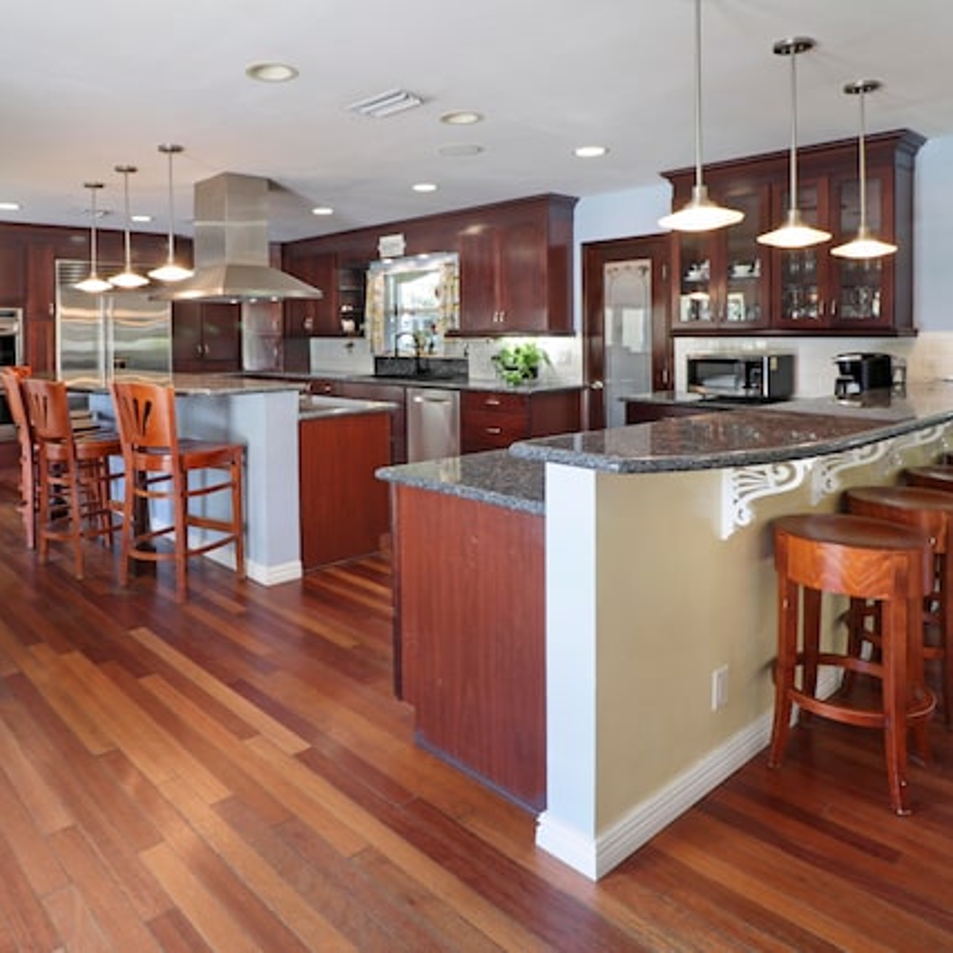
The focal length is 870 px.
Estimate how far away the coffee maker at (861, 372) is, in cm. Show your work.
Edges: (834, 380), (895, 380)
Physical span ≈ 30.8 cm
Span in the image = 895 - 834 = 61 px
Distance = focal length × physical span / span in the image = 870 × 30.8 / 61 = 439.3 cm
